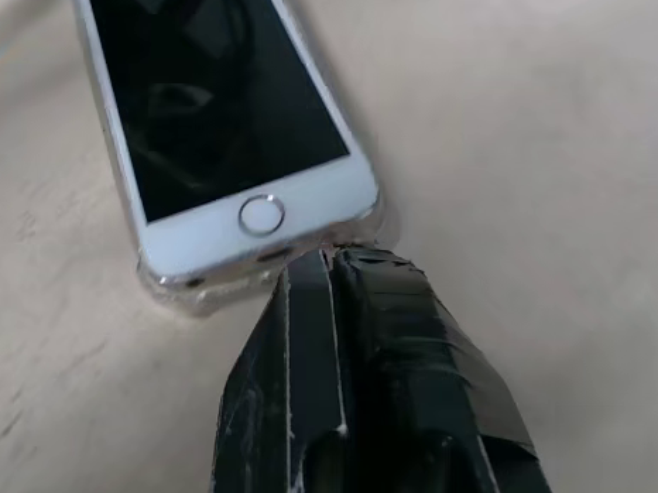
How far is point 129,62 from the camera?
0.14 meters

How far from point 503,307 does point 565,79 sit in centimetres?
6.9

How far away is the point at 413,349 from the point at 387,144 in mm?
91

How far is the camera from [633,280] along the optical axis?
13.6cm

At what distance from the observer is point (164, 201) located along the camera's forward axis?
12.6 cm

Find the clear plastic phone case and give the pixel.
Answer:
[180, 293]

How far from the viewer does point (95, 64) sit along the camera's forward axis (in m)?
0.14

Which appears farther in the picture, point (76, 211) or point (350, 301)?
point (76, 211)

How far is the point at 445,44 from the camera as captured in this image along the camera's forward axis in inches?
6.35

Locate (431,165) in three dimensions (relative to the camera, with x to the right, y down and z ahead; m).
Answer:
(0.026, -0.021, 0.146)

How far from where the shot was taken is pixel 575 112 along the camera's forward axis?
0.501ft

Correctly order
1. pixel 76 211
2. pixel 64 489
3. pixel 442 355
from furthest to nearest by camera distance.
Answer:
pixel 76 211 > pixel 64 489 > pixel 442 355

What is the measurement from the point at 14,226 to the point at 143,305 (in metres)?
0.04

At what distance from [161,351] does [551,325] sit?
88mm

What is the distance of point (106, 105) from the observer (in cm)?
13.7

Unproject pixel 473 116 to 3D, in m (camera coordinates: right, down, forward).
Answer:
(0.039, -0.035, 0.152)

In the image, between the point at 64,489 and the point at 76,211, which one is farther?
the point at 76,211

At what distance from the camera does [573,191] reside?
0.473 ft
